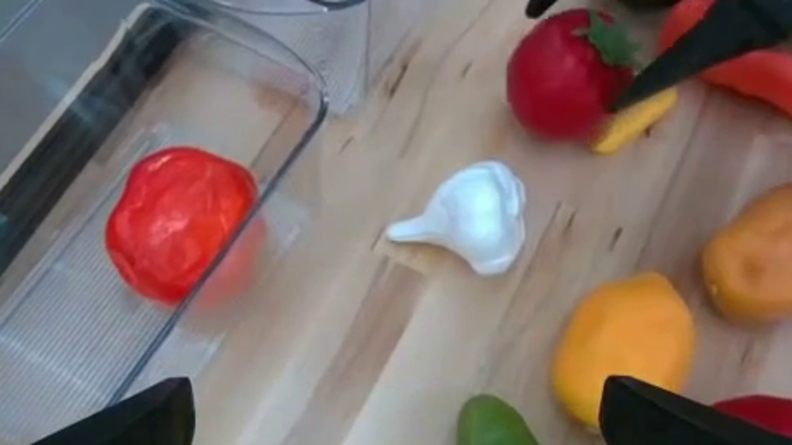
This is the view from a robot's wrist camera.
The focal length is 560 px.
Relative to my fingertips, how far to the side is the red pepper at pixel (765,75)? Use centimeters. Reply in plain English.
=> The lateral shift required before the jaws line up with the red pepper at pixel (765,75) is 23.2 cm to the right.
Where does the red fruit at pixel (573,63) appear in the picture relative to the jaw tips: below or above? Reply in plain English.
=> The red fruit at pixel (573,63) appears above the jaw tips in the picture.
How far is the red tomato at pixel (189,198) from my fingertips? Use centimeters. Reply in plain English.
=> From the end effector fingertips to the red tomato at pixel (189,198) it is 19.3 cm.
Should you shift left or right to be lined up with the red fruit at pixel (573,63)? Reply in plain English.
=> From the hand's current position, the red fruit at pixel (573,63) is to the right.
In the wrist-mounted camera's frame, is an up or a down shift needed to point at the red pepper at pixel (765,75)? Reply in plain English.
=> As shown by the wrist cam, the gripper reaches the red pepper at pixel (765,75) in aim by moving up.
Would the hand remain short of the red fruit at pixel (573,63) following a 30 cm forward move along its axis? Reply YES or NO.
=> NO.
